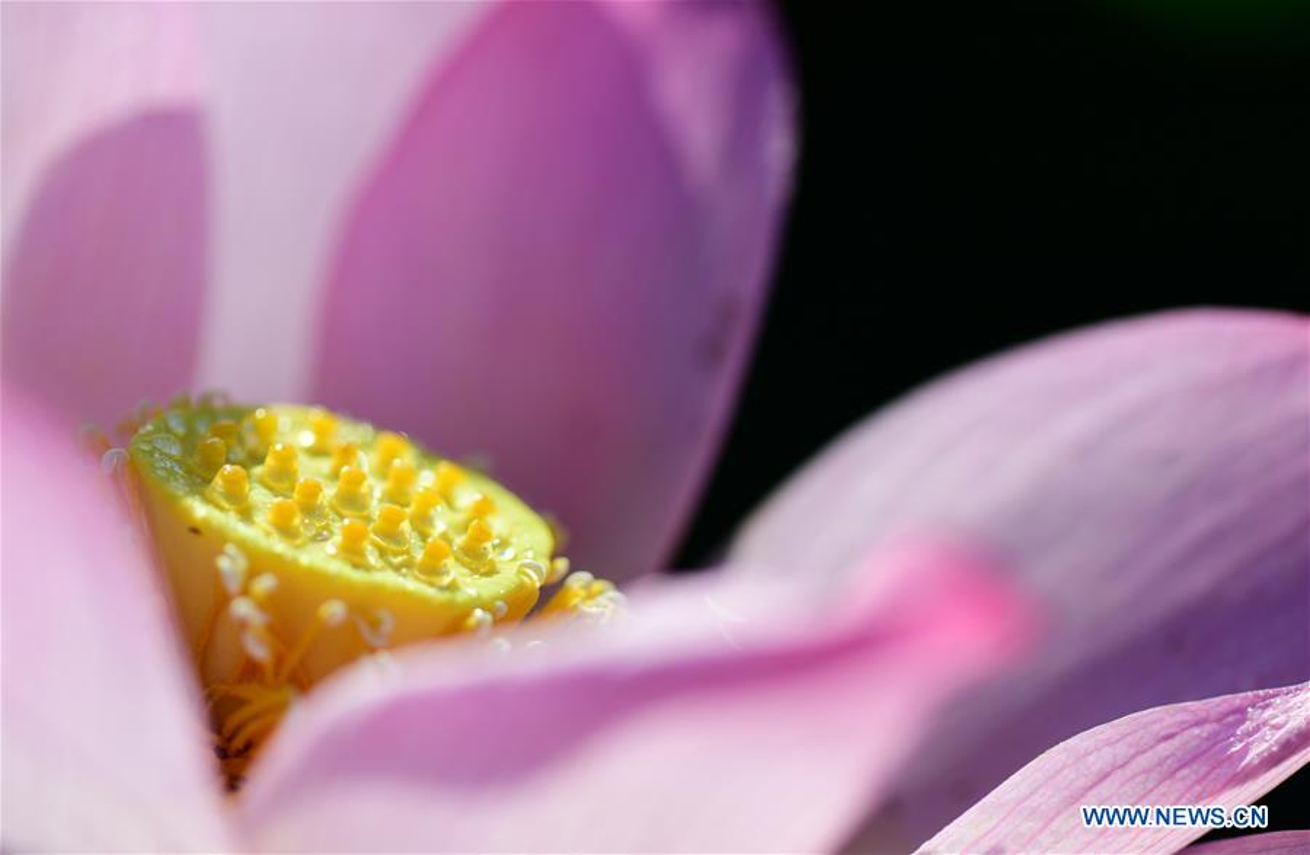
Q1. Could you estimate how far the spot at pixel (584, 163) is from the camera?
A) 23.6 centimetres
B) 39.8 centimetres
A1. A)

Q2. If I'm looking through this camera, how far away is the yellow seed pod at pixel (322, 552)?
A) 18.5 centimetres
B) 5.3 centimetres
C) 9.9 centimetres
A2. A)

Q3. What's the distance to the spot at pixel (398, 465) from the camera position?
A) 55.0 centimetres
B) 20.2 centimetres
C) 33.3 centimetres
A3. B)

